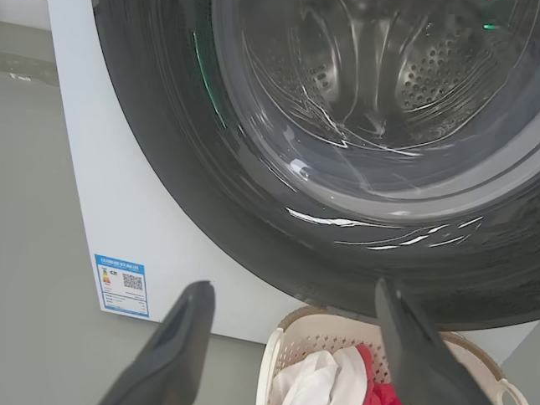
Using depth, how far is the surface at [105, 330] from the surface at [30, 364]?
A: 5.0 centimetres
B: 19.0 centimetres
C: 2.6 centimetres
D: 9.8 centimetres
D
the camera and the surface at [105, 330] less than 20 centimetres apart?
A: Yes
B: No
B
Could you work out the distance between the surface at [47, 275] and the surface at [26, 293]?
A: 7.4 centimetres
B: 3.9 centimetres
B
